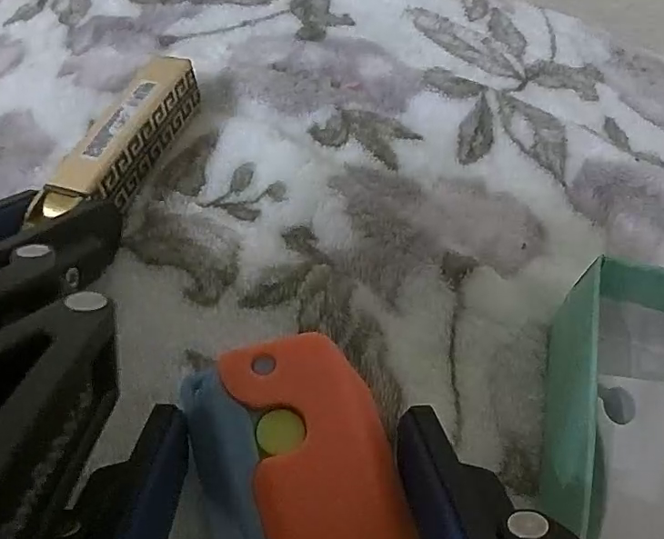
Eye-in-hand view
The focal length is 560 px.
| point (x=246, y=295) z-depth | 15 cm. |
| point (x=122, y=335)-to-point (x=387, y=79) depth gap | 6 cm. |
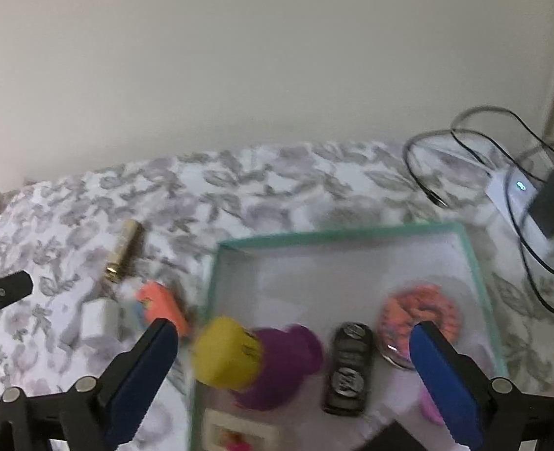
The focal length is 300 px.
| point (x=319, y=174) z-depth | 35 cm. |
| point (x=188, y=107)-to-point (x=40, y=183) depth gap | 10 cm. |
